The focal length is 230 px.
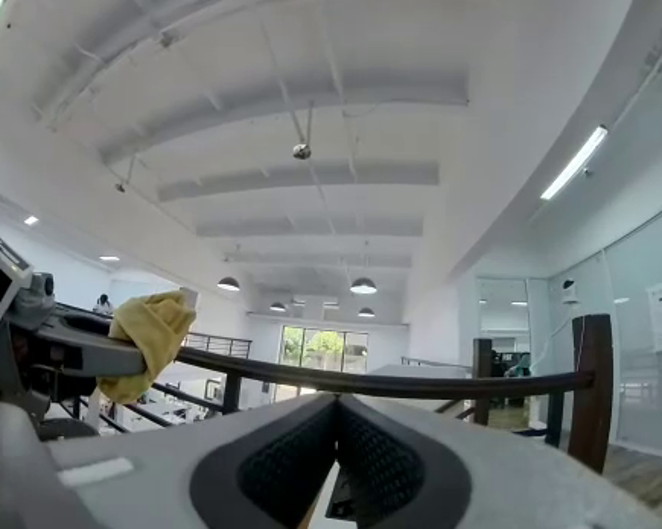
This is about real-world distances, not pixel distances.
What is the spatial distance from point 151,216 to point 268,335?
418.1 cm

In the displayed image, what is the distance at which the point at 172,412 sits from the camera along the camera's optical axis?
4.228 metres

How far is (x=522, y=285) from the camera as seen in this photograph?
3.210 meters

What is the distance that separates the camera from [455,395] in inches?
28.92

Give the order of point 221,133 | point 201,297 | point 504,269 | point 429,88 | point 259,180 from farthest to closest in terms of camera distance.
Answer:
point 201,297
point 259,180
point 504,269
point 221,133
point 429,88

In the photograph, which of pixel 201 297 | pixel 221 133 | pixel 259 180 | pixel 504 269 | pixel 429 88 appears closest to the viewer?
pixel 429 88

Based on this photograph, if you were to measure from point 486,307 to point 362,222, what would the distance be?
9.802 ft

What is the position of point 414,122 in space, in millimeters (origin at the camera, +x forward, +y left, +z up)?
(2664, -1077, 1884)

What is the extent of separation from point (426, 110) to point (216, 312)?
6.125m

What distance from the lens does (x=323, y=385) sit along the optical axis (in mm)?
830

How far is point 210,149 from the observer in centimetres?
333.3

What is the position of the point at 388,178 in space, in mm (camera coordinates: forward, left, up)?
(3589, -935, 1417)

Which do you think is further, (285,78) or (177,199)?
(177,199)

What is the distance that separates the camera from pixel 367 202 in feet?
14.111

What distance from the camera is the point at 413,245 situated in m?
5.337

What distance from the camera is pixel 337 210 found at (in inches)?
181.51

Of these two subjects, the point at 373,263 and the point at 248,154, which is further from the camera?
the point at 373,263

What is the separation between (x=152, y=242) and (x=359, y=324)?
5609 mm

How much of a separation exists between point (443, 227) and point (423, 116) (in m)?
1.632

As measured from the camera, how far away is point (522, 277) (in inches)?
125.98

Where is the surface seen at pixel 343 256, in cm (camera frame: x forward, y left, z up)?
(599.6, -31.7, 22.3)

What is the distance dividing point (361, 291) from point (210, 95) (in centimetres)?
402.5

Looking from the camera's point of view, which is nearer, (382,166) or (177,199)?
(382,166)
